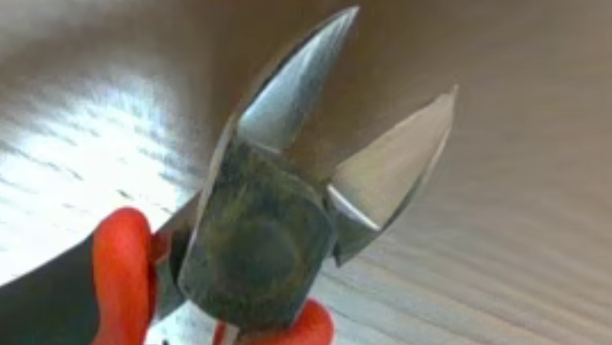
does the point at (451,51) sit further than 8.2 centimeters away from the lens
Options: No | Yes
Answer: Yes
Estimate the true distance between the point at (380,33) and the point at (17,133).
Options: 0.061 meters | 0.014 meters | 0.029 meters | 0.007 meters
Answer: 0.061 meters
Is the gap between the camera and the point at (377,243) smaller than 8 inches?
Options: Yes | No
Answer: Yes
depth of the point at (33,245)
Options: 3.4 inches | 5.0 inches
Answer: 5.0 inches
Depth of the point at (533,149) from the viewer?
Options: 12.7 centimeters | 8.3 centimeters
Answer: 12.7 centimeters
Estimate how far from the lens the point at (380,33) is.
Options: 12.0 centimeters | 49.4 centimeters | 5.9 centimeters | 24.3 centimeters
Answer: 12.0 centimeters
